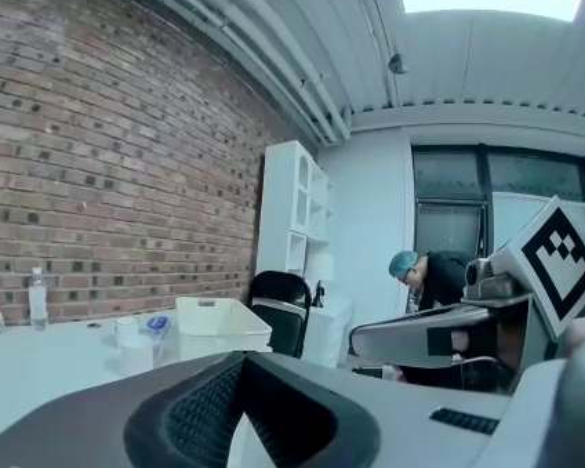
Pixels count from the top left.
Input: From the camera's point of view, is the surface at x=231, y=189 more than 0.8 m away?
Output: Yes.
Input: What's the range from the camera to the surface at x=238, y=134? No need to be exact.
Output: 137 cm.
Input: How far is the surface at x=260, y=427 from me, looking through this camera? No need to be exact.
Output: 7 cm.
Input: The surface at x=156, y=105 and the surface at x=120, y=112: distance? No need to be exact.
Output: 20 cm.
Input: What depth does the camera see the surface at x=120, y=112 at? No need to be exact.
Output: 66 cm.
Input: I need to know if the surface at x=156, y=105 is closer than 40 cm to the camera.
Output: No.
